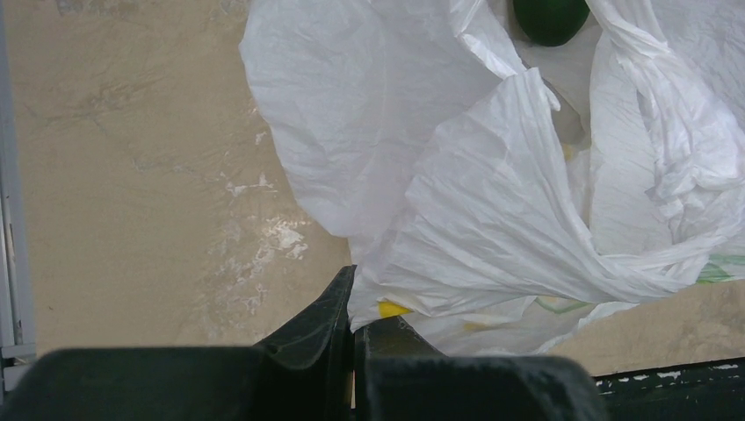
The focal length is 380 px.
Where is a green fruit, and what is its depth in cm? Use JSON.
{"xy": [552, 19], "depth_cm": 28.2}
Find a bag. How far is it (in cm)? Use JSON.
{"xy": [521, 231], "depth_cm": 8.8}
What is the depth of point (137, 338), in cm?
32.2
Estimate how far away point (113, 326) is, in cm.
32.3
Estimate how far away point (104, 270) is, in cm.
32.4
